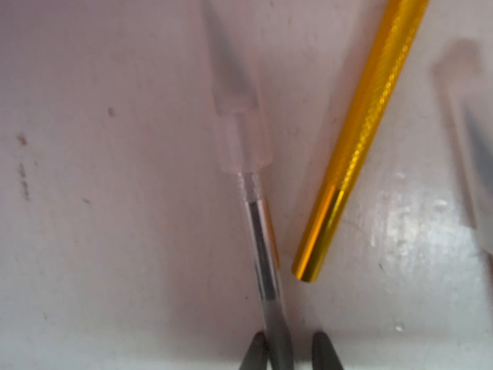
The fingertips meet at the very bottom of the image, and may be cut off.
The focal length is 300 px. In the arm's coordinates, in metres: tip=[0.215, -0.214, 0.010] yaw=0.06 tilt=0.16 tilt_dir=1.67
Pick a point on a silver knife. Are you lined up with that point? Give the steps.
Silver knife: pixel (265, 252)
Where the gripper would land: (287, 351)
Offset right in the picture: about -0.005 m
Offset up in the picture: about 0.035 m
Picture right, in the arm's axes = (cos(yaw), sin(yaw)) = (cos(0.06), sin(0.06)) = (0.998, 0.060)
Picture up, in the arm's axes = (-sin(yaw), cos(yaw)) = (-0.060, 0.998)
Move = offset right * picture right + offset up * picture up = -0.005 * (0.998, 0.060) + 0.035 * (-0.060, 0.998) = (-0.007, 0.035) m
Goal = tip + move = (0.215, -0.214) + (-0.007, 0.035) = (0.208, -0.179) m
Distance to move = sqrt((-0.007)^2 + 0.035^2) = 0.036 m
Lined up (within 0.02 m)? 0.036 >= 0.02, so no
